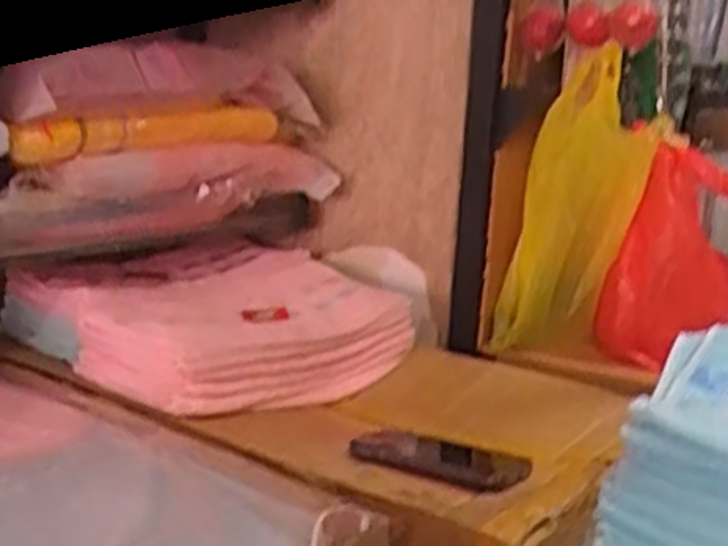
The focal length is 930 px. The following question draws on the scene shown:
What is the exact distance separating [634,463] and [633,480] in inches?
0.39

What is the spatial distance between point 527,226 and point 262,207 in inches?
12.91

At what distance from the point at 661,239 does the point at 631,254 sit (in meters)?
0.038

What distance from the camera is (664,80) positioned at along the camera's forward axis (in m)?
1.261

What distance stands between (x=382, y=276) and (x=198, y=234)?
24.3cm

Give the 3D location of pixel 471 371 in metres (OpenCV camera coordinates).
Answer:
(0.124, 0.113, 1.074)

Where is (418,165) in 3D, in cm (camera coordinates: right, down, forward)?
(6.6, -13.2, 114.2)

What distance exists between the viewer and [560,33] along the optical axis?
1.086 metres

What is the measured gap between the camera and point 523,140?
1.121m

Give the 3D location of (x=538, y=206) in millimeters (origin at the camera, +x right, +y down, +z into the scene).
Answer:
(211, -80, 1128)

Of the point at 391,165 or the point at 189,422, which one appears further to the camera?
the point at 391,165

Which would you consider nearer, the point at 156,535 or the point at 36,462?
the point at 156,535

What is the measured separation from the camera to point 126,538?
668 mm

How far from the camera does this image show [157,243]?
1088 millimetres

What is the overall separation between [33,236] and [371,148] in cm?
43.4

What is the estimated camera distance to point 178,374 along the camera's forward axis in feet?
2.827

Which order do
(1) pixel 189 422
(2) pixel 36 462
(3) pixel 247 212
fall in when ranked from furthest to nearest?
(3) pixel 247 212, (1) pixel 189 422, (2) pixel 36 462

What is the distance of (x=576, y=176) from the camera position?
1.105 m

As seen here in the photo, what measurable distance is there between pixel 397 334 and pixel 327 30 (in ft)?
1.228

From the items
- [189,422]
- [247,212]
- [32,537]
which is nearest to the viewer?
[32,537]

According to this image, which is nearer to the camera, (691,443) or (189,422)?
(691,443)

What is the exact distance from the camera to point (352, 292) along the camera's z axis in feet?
3.745

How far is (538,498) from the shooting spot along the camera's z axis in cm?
73.0
